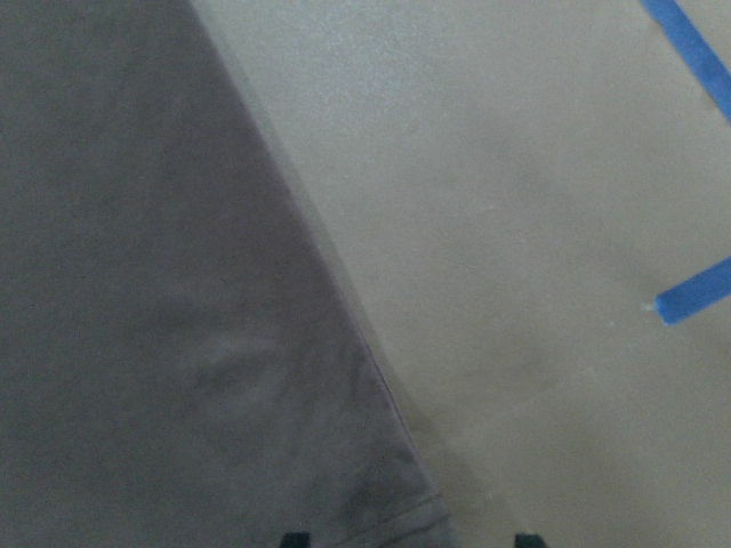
point (223, 55) z-depth: 0.201 m
camera range to point (346, 336): 0.175 m
point (480, 312) depth: 0.172 m
point (472, 387) distance from viewpoint: 0.168 m
point (499, 493) distance from lens: 0.161 m
